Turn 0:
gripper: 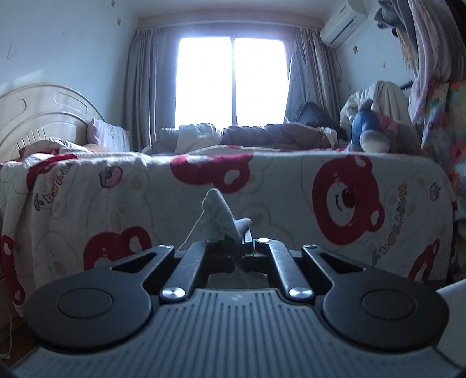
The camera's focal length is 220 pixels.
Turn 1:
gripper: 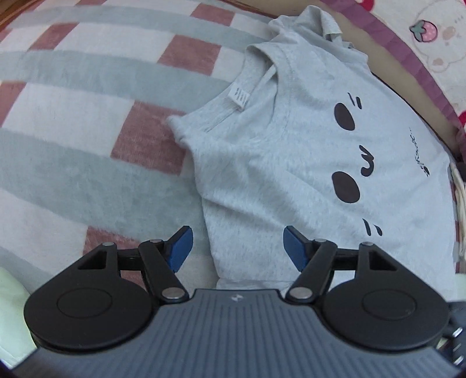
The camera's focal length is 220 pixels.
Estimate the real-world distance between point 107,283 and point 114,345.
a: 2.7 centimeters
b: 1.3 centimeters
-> a: 2.7 centimeters
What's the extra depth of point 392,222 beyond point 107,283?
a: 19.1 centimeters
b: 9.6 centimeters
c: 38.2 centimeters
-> a: 19.1 centimeters
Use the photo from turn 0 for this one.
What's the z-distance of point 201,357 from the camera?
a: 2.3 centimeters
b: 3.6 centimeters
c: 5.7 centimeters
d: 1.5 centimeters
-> b: 3.6 centimeters
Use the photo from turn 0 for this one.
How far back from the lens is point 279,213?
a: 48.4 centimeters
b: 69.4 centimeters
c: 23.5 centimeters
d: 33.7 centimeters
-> d: 33.7 centimeters
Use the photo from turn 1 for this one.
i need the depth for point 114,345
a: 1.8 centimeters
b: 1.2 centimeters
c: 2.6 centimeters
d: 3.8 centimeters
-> d: 3.8 centimeters
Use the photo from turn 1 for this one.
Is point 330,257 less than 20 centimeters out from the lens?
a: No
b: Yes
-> b: Yes
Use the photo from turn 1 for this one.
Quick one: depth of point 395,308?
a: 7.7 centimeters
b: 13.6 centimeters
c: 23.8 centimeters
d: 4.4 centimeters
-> d: 4.4 centimeters
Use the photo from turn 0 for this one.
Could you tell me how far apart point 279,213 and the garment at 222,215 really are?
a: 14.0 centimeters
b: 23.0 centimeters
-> b: 23.0 centimeters
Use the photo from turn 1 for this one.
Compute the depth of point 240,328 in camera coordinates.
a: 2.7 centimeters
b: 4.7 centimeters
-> b: 4.7 centimeters
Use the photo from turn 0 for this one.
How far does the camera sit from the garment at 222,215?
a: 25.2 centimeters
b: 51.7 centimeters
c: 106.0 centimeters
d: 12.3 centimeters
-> d: 12.3 centimeters
